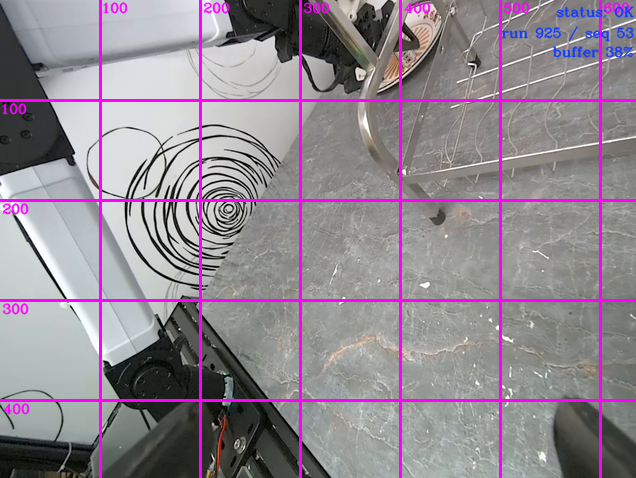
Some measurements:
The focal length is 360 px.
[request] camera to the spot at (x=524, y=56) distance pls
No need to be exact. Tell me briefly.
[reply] Roughly 0.39 meters from the viewpoint.
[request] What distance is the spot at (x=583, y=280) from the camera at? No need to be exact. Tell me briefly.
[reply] About 0.25 meters.
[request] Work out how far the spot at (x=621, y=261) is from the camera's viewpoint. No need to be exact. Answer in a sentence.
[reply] It's 0.23 meters away.
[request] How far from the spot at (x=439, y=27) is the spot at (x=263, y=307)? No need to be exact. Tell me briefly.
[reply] Somewhere around 0.50 meters.
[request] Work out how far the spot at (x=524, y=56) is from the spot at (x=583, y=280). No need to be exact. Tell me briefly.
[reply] 0.28 meters or so.
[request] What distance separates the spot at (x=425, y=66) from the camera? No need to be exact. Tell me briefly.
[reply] 0.54 meters from the camera.
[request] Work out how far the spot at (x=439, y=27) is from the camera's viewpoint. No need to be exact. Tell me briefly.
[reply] Looks like 0.54 meters.
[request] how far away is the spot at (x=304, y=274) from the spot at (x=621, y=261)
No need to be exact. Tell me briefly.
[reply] 0.38 meters
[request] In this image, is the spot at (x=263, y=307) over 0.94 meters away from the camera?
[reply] no
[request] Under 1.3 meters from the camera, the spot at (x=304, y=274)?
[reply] yes
